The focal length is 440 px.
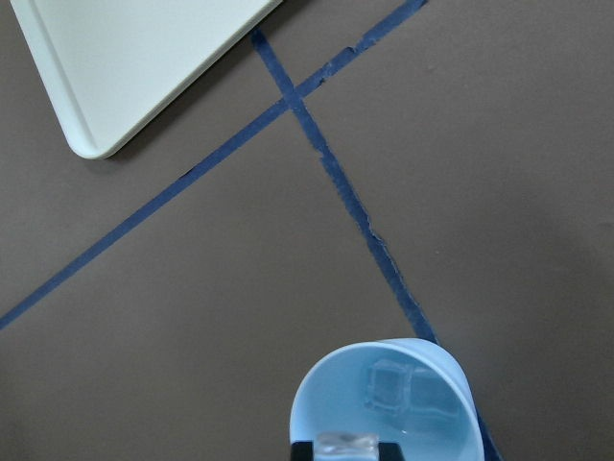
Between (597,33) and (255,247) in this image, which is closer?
(597,33)

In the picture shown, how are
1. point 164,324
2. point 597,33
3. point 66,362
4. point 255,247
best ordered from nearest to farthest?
point 597,33
point 255,247
point 164,324
point 66,362

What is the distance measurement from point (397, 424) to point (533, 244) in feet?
0.397

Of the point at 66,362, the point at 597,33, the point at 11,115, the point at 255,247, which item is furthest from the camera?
the point at 11,115

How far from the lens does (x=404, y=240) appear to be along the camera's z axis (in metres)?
0.260

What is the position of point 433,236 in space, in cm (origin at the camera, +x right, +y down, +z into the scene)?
(7.1, 0.4, 25.4)

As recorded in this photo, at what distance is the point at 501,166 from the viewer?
0.795ft

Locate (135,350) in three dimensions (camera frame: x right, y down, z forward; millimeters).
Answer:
(-130, 91, 334)

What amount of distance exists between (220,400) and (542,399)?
197 millimetres

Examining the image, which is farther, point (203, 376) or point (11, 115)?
point (11, 115)

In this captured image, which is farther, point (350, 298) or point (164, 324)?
point (164, 324)

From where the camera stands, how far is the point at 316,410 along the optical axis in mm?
200

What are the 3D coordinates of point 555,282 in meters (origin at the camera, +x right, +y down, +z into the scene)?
(0.127, 0.028, 0.228)

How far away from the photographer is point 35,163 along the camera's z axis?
39.4cm

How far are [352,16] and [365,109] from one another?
63 mm

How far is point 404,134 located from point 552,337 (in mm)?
136

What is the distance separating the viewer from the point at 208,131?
0.321 m

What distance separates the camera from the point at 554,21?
9.34 inches

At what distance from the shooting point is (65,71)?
15.15 inches

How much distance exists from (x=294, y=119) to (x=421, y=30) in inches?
3.73

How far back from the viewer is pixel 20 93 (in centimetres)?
41.0

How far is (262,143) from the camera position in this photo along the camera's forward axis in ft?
0.994

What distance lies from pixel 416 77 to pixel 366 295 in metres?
0.134
